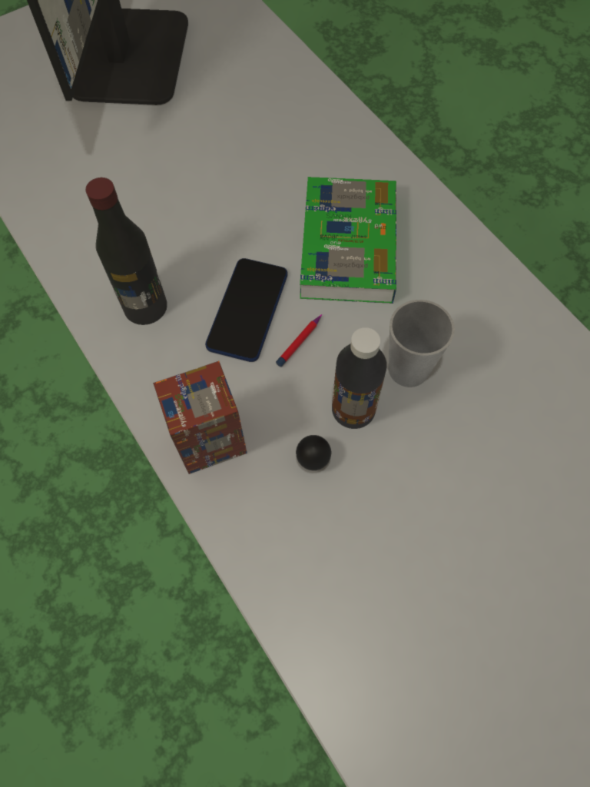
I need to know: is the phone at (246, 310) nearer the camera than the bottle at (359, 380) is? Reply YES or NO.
NO

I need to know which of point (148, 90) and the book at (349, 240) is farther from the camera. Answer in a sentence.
Point (148, 90) is the farther one.

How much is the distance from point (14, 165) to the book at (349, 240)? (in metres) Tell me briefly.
Straight line: 0.535 m.

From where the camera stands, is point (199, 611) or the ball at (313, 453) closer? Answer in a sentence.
The ball at (313, 453) is closer.

